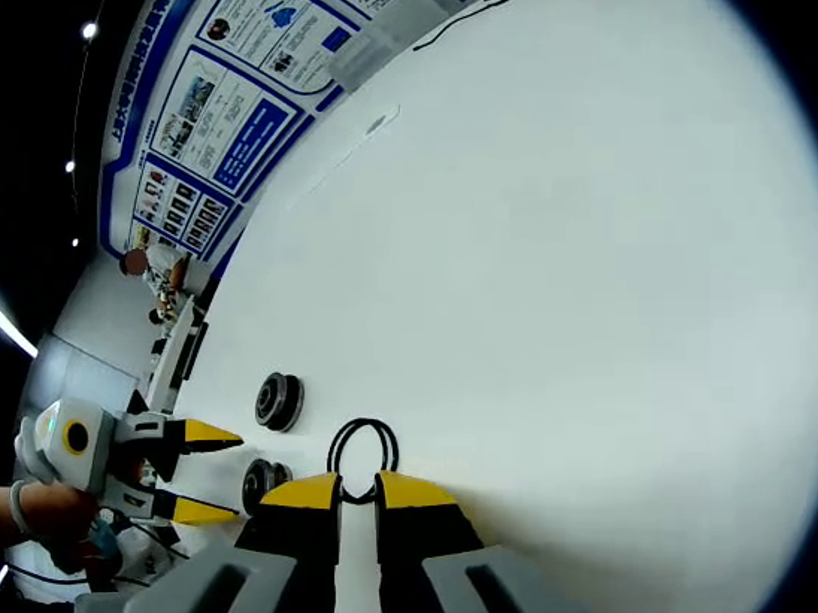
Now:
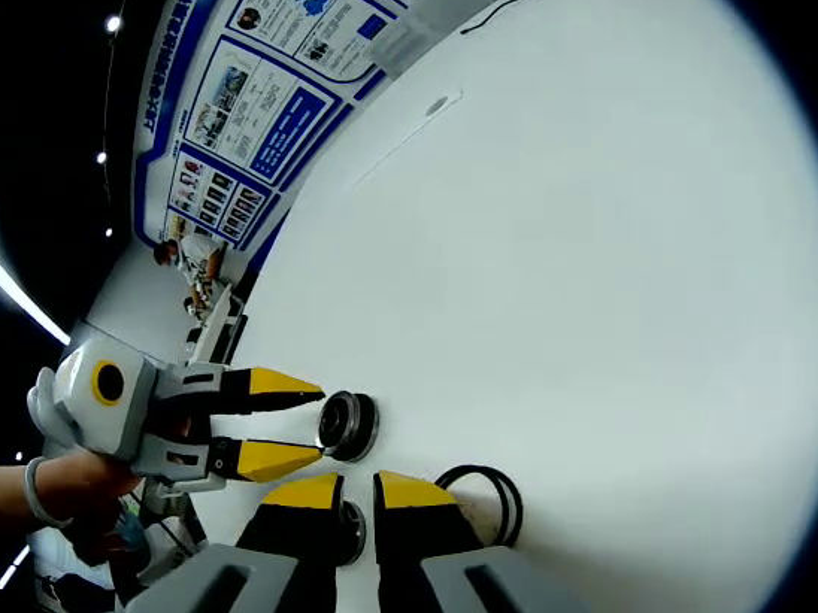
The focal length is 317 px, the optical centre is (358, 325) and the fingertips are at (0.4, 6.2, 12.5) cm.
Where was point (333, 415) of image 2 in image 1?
[266, 392]
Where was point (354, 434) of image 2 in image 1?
[281, 406]
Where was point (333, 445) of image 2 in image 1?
[265, 416]
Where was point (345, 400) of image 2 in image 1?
[276, 379]
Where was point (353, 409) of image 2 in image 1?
[281, 386]
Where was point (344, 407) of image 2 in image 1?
[274, 385]
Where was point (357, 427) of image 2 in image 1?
[283, 400]
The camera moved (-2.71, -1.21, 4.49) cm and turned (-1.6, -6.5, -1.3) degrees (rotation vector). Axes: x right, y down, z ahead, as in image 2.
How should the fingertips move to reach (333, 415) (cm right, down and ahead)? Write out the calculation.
Match in image 1: (266, 392)
Lens distortion: small
With the camera's turn undone = (266, 392) rotated by (1.6, 6.5, 1.3) degrees = (303, 380)
Shift in y = 380 - 415 = -35 px
Pixels from centre = 380 - 325 = 55 px
Depth = (focal length × move down - pixels from centre × move ahead) / shift = (317 × (-1.21) - 55 × 4.49) / (-35) = (-383.57 - 246.95) / (-35) = -630.52 / (-35) = 18.0 cm
Right of the camera ≈ -1.4 cm
Down from the camera ≈ 5.3 cm
Offset = (right, down, depth) - fingertips = (-1.4, 5.3, 18.0) - (0.4, 6.2, 12.5) = (-1.8, -0.9, 5.5) cm
Would the fingertips close on that exact spot? no
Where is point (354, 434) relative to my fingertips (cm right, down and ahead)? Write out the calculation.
Match in image 1: (281, 406)
Lens distortion: small
With the camera's turn undone = (281, 406) rotated by (1.6, 6.5, 1.3) degrees = (317, 394)
Shift in y = 394 - 434 = -40 px
Pixels from centre = 394 - 325 = 69 px
Depth = (focal length × move down - pixels from centre × move ahead) / shift = (317 × (-1.21) - 69 × 4.49) / (-40) = (-383.57 - 309.81) / (-40) = -693.38 / (-40) = 17.3 cm
Right of the camera ≈ -0.2 cm
Down from the camera ≈ 6.3 cm
Offset = (right, down, depth) - fingertips = (-0.2, 6.3, 17.3) - (0.4, 6.2, 12.5) = (-0.6, 0.1, 4.8) cm
Would the fingertips close on that exact spot? no
